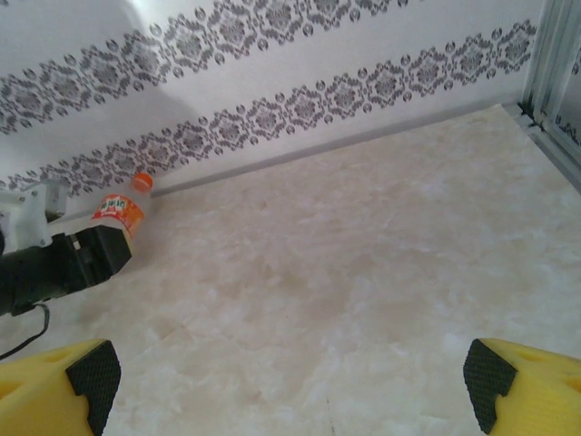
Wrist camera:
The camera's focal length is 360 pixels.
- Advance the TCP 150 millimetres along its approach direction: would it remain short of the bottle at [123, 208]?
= yes
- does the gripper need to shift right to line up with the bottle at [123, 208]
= no
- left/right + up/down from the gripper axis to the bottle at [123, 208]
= left 222 millimetres, down 119 millimetres
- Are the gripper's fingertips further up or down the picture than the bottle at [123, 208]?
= down
